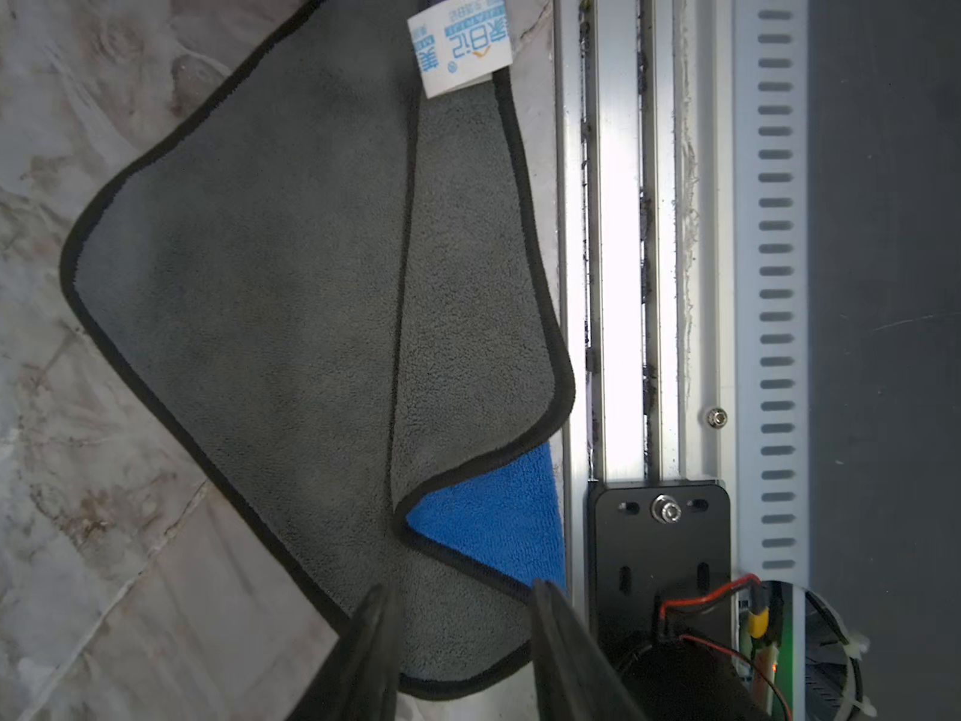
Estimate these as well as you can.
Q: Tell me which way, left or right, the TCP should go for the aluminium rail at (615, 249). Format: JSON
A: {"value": "right"}
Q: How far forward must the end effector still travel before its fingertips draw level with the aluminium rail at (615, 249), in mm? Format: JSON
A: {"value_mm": 149}
